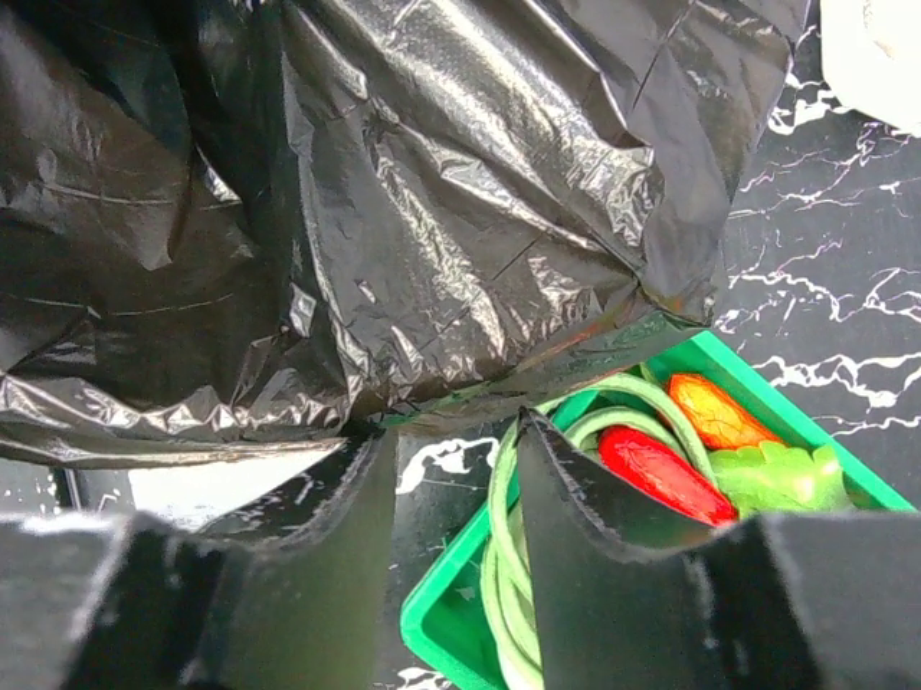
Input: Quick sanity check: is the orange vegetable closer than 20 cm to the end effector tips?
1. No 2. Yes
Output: 1
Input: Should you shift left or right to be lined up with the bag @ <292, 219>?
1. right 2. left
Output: 2
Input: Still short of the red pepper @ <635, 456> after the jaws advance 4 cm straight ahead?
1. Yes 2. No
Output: 1
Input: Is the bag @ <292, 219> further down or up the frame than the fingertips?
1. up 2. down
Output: 1
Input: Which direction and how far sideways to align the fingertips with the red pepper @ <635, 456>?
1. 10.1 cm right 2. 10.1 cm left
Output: 1
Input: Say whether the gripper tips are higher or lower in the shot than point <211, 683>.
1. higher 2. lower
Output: 1
